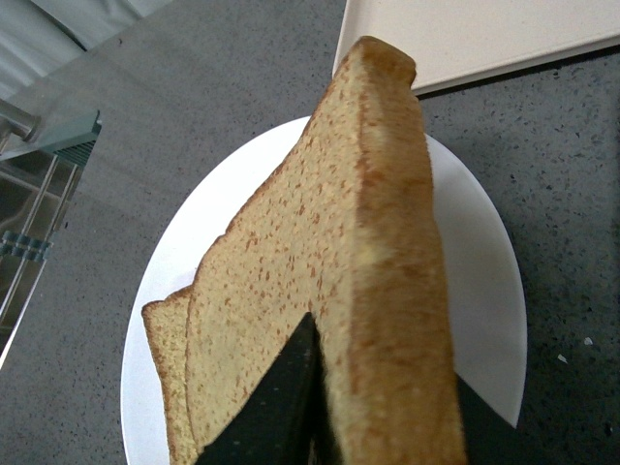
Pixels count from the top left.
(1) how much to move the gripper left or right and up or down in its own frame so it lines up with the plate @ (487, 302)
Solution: 6.0 cm right; 2.6 cm down
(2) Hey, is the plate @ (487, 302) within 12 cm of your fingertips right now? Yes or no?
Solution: Yes
